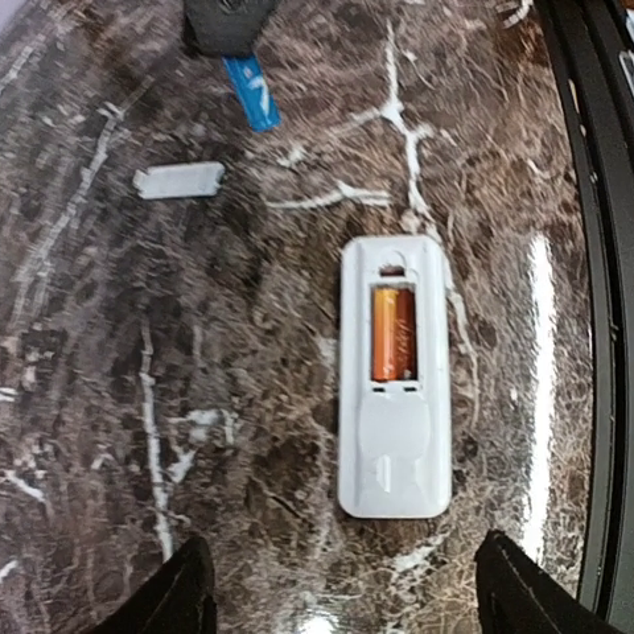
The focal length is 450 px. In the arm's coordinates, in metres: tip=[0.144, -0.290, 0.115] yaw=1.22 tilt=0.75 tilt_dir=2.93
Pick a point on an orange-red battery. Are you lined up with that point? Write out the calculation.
Orange-red battery: pixel (392, 333)
Going straight down, the gripper lands at: (373, 516)
Gap right in the picture ≈ 0.010 m
Gap up in the picture ≈ 0.080 m
Picture right, in the arm's axes = (cos(yaw), sin(yaw)) = (cos(1.22), sin(1.22)) = (0.344, 0.939)
Picture up, in the arm's axes = (-sin(yaw), cos(yaw)) = (-0.939, 0.344)
Move = gap right × picture right + gap up × picture up = 0.010 × (0.344, 0.939) + 0.080 × (-0.939, 0.344) = (-0.072, 0.037) m
New position = tip + move = (0.144, -0.290) + (-0.072, 0.037) = (0.072, -0.253) m
Length of the move = √((-0.072)² + 0.037²) = 0.081 m
Lined up (within 0.02 m)? 0.081 ≥ 0.02, so no
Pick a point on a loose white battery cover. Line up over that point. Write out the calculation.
Loose white battery cover: pixel (178, 180)
Going straight down, the gripper lands at: (373, 516)
Gap right in the picture ≈ -0.119 m
Gap up in the picture ≈ 0.195 m
Picture right, in the arm's axes = (cos(yaw), sin(yaw)) = (cos(1.22), sin(1.22)) = (0.344, 0.939)
Picture up, in the arm's axes = (-sin(yaw), cos(yaw)) = (-0.939, 0.344)
Move = gap right × picture right + gap up × picture up = -0.119 × (0.344, 0.939) + 0.195 × (-0.939, 0.344) = (-0.224, -0.045) m
New position = tip + move = (0.144, -0.290) + (-0.224, -0.045) = (-0.080, -0.335) m
Length of the move = √((-0.224)² + (-0.045)²) = 0.228 m
Lined up already (within 0.02 m)? 0.228 ≥ 0.02, so no
